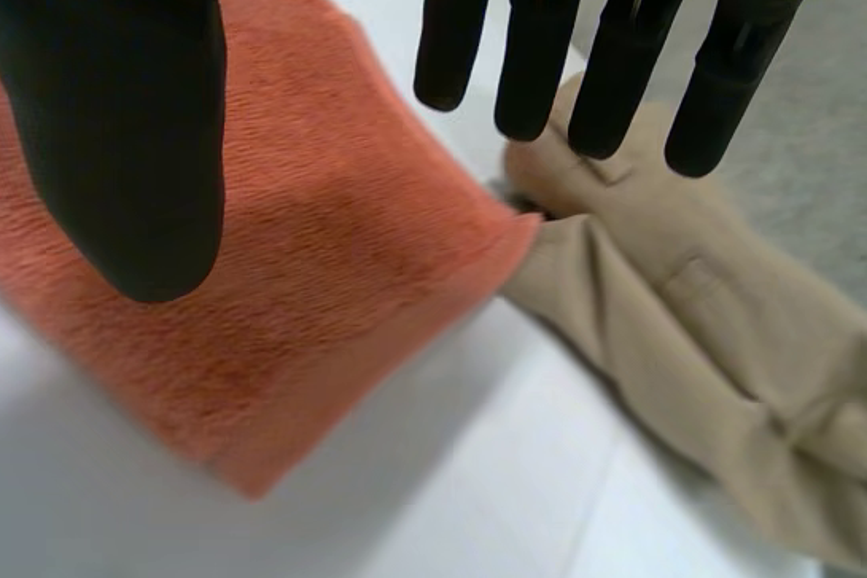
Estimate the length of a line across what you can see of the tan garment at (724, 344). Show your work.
Real size ≈ 8.3 cm
Edge pixels: (646, 422), (803, 266)
Size in pixels = sqrt((803 - 646)^2 + (422 - 266)^2) = 221 px
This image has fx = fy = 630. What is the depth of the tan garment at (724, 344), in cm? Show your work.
Distance from the camera = focal length * real size / size in pixels = 630 * 8.3 / 221 = 23.7 cm
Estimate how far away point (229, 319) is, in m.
0.17
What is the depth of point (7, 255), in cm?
14.4
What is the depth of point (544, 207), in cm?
29.7
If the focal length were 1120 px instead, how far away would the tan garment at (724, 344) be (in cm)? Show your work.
Distance from the camera = focal length * real size / size in pixels = 1120 * 8.3 / 221 = 42.1 cm
